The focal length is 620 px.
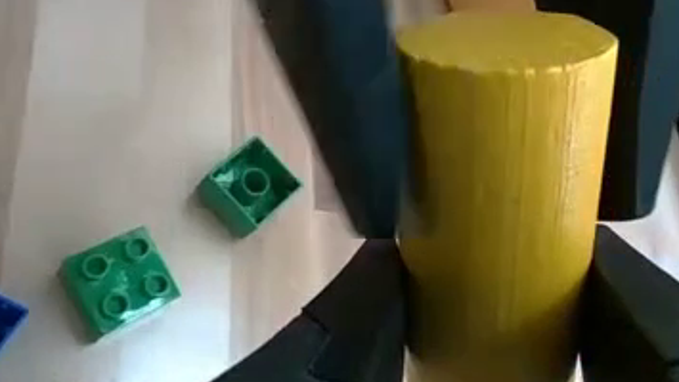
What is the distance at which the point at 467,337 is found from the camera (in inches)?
3.49

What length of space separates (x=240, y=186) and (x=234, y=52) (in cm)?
8.6

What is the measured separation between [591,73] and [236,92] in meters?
0.265

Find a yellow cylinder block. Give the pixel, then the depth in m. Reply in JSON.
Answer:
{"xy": [507, 172], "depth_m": 0.074}

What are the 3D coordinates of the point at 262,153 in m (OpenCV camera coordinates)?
(-0.034, -0.017, 0.290)

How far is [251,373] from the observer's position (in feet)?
0.211

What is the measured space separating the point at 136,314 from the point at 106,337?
0.073ft

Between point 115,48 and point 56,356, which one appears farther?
point 115,48

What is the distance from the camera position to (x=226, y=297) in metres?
0.282

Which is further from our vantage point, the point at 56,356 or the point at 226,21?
the point at 226,21

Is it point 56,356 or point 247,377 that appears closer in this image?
point 247,377

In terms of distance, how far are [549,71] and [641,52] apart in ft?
0.092

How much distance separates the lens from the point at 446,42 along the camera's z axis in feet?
0.259

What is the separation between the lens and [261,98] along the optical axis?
1.073 ft

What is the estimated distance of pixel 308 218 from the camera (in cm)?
31.5

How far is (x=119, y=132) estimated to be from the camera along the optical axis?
28.4cm

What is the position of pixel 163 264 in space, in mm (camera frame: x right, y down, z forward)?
(-68, 29, 254)

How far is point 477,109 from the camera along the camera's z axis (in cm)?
7.1
